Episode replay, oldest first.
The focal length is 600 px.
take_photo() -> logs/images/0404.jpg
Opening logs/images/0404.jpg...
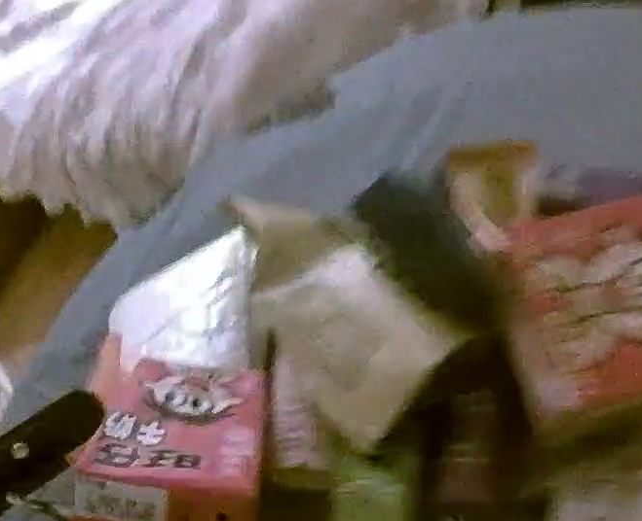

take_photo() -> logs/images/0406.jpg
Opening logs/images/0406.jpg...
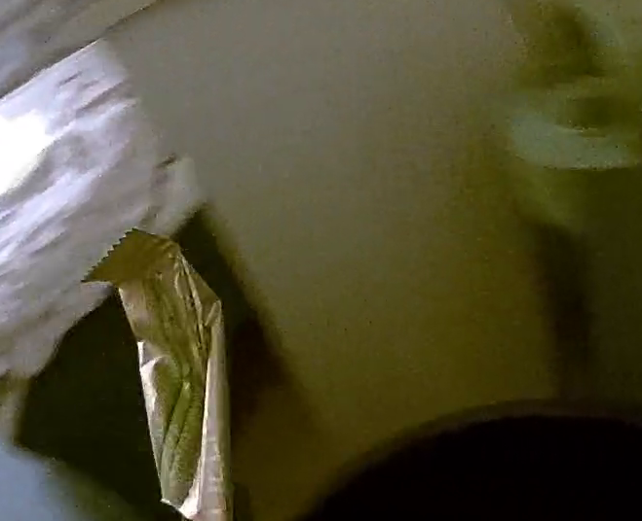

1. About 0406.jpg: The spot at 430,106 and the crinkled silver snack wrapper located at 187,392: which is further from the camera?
spot at 430,106
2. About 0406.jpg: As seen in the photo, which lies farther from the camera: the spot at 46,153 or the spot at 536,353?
spot at 46,153
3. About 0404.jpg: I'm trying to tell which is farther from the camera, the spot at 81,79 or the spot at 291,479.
spot at 81,79
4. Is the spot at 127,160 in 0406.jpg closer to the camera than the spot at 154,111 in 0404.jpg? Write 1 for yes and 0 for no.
0
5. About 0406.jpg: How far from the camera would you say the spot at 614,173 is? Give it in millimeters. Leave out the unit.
301
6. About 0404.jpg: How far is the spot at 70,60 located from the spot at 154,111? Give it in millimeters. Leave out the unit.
656
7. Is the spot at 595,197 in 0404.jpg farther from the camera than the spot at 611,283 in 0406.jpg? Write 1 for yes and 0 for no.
0
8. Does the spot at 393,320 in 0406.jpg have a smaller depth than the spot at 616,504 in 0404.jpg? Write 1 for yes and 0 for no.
0
